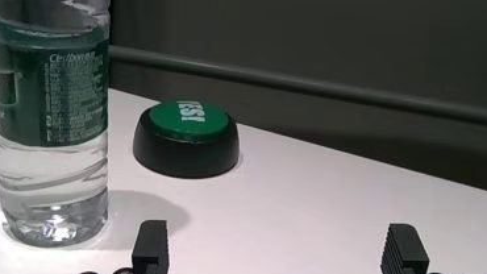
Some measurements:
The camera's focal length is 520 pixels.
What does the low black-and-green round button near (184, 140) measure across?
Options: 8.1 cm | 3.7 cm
8.1 cm
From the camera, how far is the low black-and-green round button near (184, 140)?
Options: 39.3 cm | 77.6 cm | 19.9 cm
39.3 cm
